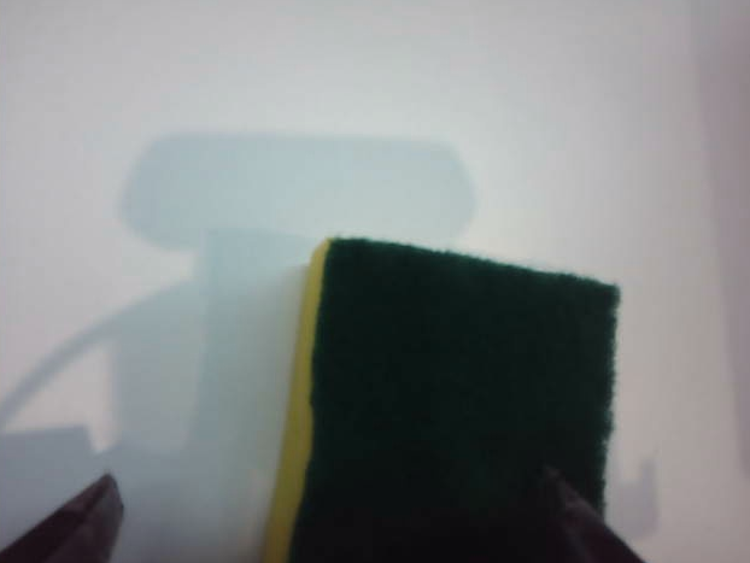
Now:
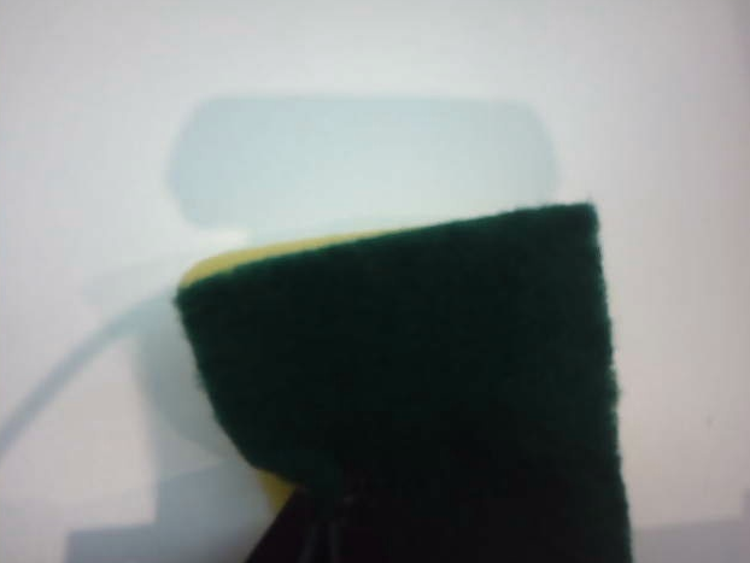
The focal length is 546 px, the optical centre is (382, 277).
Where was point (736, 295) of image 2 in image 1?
[686, 370]
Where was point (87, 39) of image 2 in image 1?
[237, 97]
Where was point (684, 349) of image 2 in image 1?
[646, 405]
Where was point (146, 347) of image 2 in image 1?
[249, 346]
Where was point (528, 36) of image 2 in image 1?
[558, 151]
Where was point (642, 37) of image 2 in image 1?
[638, 165]
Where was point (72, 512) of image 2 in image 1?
[172, 473]
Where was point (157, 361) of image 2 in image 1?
[256, 357]
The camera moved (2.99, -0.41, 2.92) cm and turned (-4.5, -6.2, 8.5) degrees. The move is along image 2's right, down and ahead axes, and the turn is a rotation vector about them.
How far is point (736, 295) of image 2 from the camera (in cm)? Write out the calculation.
In image 1: (686, 370)
Lens distortion: small
Corrected for the turn = (686, 370) rotated by (4.5, 6.2, -8.5) degrees = (774, 278)
Shift in x = 774 - 736 = 38 px
Pixels from centre = 774 - 382 = 392 px
Depth = (focal length · move right - pixels from centre · move ahead) / shift = (546 · 2.99 - 392 · 2.92) / 38 = (1632.54 - 1144.64) / 38 = 487.9 / 38 = 12.8 cm
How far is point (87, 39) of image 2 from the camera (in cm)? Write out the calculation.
In image 1: (237, 97)
Lens distortion: small
Corrected for the turn = (237, 97) rotated by (4.5, 6.2, -8.5) degrees = (267, 73)
Shift in x = 267 - 87 = 180 px
Pixels from centre = 267 - 382 = -115 px
Depth = (focal length · move right - pixels from centre · move ahead) / shift = (546 · 2.99 - (-115) · 2.92) / 180 = (1632.54 - (-335.8)) / 180 = 1968.34 / 180 = 10.9 cm
